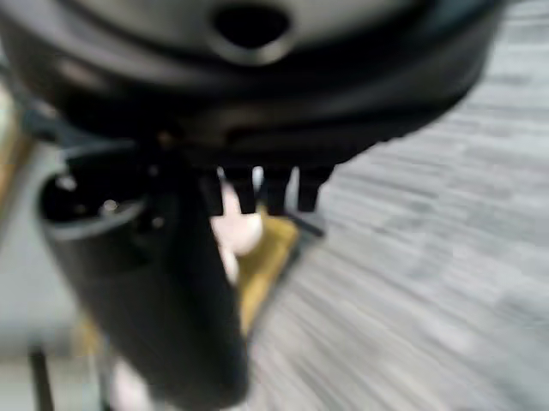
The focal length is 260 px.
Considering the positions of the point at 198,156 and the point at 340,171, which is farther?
the point at 340,171

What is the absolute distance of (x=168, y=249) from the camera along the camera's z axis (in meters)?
0.064

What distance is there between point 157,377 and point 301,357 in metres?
0.717

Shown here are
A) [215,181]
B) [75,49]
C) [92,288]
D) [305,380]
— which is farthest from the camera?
[305,380]

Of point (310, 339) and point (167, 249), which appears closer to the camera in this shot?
point (167, 249)

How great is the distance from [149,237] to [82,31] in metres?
0.040

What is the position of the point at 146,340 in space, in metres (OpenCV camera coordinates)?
(-0.035, 0.035, 0.072)

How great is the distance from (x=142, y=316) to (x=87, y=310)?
0.014 m

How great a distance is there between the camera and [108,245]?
0.056 metres

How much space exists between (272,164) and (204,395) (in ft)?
0.280

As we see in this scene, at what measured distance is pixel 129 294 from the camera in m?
0.063

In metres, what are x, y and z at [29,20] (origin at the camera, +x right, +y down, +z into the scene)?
(-0.036, -0.029, 0.037)

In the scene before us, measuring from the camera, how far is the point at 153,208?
2.44 inches

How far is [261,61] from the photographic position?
4.4cm

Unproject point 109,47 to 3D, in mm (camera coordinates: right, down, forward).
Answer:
(-26, -26, 41)

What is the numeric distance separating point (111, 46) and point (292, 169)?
0.263 ft

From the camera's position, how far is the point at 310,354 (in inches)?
27.09

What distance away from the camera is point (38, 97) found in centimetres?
5.0

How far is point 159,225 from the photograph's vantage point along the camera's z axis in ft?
0.204

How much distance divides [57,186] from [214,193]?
2.36 inches

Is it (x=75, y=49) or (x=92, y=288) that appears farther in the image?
(x=92, y=288)

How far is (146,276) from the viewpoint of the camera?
0.206 ft

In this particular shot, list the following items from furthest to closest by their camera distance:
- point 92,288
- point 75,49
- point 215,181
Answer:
1. point 215,181
2. point 92,288
3. point 75,49
